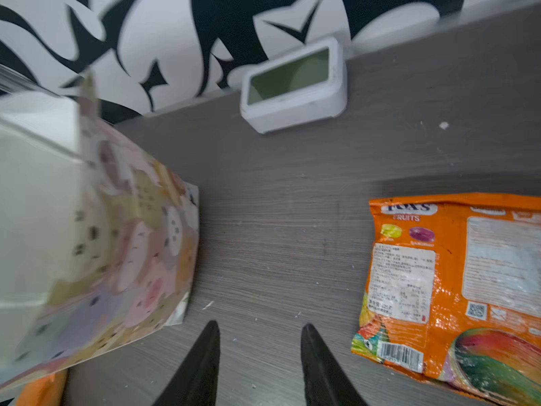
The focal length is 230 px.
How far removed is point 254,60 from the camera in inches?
14.73

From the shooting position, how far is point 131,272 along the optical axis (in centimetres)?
20.7

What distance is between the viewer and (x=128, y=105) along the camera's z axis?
20.92 inches

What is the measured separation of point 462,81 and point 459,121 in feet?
0.138

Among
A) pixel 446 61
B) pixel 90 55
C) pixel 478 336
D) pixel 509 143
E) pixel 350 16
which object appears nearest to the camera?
pixel 478 336

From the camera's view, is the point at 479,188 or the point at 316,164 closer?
the point at 479,188

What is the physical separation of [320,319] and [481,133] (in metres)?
0.238

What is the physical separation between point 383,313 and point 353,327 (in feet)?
0.153

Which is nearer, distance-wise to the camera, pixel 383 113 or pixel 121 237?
pixel 121 237

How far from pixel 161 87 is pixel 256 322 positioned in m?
0.458

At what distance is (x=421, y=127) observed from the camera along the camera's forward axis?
25.3cm

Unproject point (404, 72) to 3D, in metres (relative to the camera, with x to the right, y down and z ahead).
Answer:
(0.155, -0.142, 0.273)

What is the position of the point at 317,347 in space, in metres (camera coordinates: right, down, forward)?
(0.015, 0.045, 0.076)

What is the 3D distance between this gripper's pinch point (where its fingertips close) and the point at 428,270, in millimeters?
171

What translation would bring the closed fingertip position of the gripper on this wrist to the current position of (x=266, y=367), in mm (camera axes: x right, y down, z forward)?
(0, 135, 179)

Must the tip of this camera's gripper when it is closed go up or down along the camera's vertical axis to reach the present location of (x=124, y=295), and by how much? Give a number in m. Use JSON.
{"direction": "down", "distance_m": 0.029}

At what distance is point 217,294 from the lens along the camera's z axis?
32.6cm

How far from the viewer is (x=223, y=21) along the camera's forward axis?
320 millimetres

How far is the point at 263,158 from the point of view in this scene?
33.8 centimetres

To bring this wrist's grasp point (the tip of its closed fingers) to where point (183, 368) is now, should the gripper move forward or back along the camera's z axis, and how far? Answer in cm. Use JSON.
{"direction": "back", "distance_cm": 2.7}

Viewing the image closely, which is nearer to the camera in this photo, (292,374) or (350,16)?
(292,374)

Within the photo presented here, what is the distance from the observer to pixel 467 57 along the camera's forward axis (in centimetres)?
24.8

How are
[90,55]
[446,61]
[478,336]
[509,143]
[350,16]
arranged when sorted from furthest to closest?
[90,55] → [350,16] → [446,61] → [509,143] → [478,336]

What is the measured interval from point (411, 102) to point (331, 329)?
25.3cm

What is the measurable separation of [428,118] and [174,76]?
1.384 feet

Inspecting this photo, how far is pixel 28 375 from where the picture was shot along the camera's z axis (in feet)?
0.508

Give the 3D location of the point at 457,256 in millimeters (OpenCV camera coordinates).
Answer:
(150, 40, 189)
